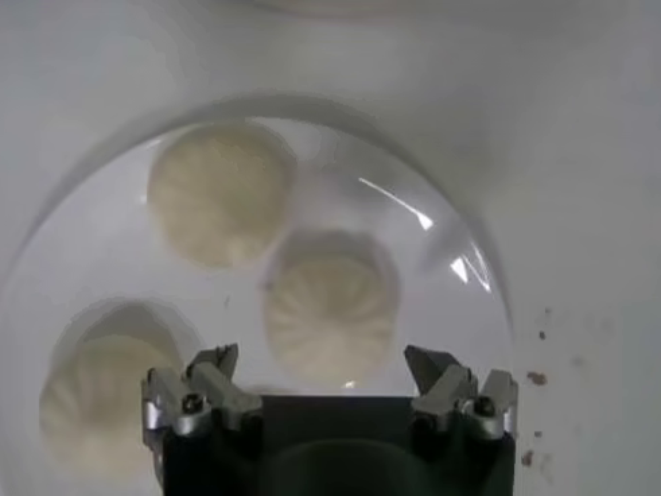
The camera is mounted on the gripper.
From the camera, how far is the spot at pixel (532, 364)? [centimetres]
Roughly 31.0 centimeters from the viewpoint.
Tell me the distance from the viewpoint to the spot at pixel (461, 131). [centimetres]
30.4 centimeters, roughly.
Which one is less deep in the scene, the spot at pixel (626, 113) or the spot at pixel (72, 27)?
The spot at pixel (72, 27) is closest.
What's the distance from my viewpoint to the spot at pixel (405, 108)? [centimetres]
29.9 centimeters, roughly.
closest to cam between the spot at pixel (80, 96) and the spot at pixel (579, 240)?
The spot at pixel (80, 96) is closest.
